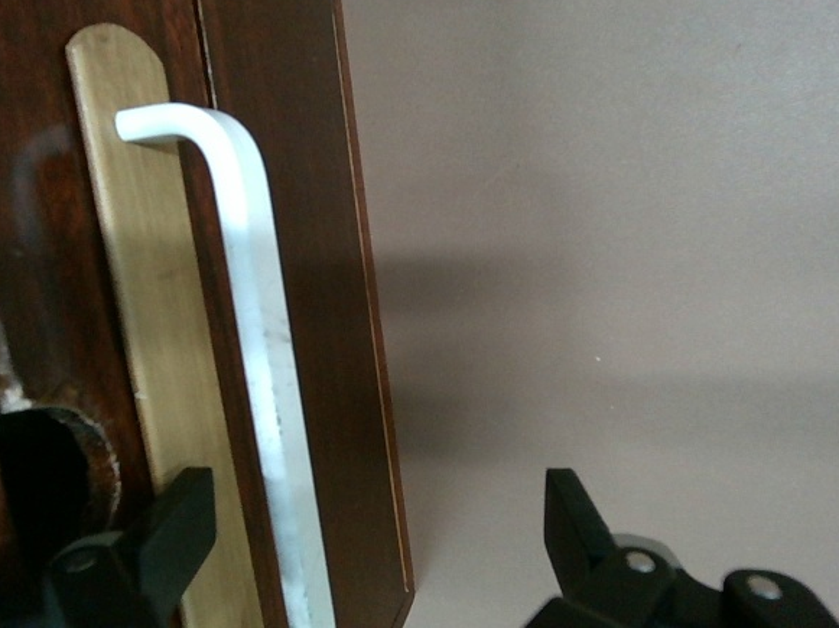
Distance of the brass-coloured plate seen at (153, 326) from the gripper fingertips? Around 3.2 inches
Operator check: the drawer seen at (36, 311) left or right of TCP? Left
